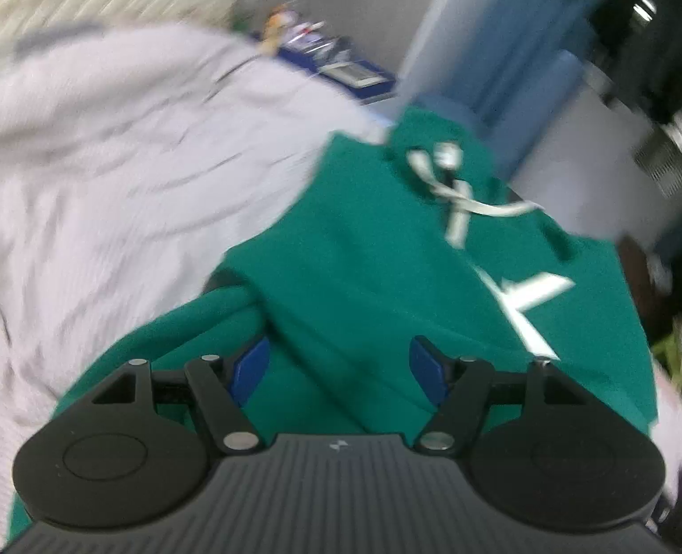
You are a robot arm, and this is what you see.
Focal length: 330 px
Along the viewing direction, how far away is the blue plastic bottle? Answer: Not in view.
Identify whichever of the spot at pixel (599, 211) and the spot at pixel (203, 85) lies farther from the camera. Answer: The spot at pixel (599, 211).
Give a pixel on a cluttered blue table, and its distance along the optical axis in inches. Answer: (336, 61), 35.3 in
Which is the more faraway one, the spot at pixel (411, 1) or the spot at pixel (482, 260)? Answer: The spot at pixel (411, 1).
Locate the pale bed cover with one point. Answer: (119, 172)
